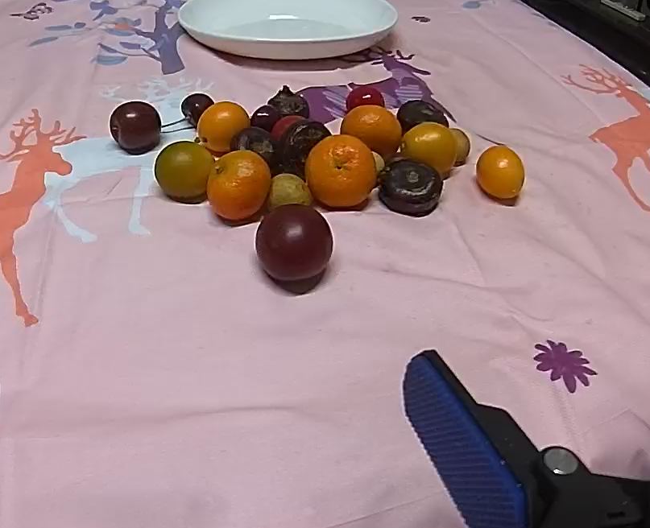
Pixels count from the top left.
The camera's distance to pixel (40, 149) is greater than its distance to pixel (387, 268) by 2.4 inches.
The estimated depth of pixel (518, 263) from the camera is 11.4 inches.
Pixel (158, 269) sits 10.6 inches from the camera.
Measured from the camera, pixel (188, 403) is 8.2 inches away.
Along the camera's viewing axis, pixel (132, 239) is 11.2 inches out.
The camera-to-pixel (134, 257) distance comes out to 10.7 inches.
